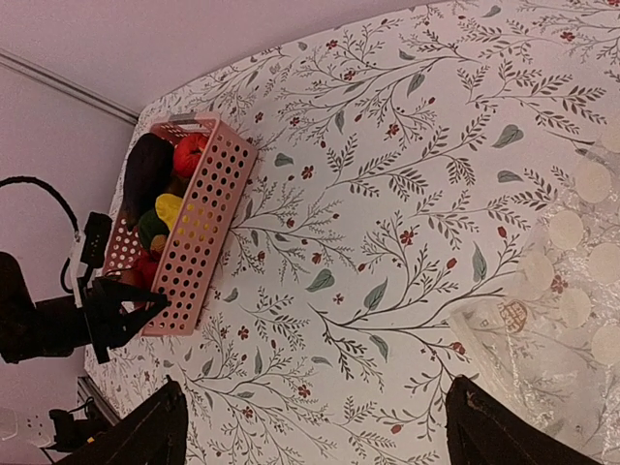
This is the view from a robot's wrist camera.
Query: What's farther from the viewpoint: the spot at (54, 227) or the food at (159, 208)?
Result: the spot at (54, 227)
Query: Now find how far the food at (159, 208) is from the spot at (54, 227). Measure in cm.
Result: approximately 52.5 centimetres
Query: From the spot at (548, 181), how far is the spot at (91, 365)? Measure in cm.
Result: approximately 91.3 centimetres
Query: For the spot at (163, 213) and the spot at (548, 358), how much farther from the camera is the first? Measure in cm.
Result: approximately 18.4 centimetres
Query: The spot at (358, 85) and the spot at (548, 181): which one is nearer to the camera?
Result: the spot at (548, 181)
Query: Depth reading at the spot at (91, 365)? Measure in cm.
Result: approximately 63.2 centimetres
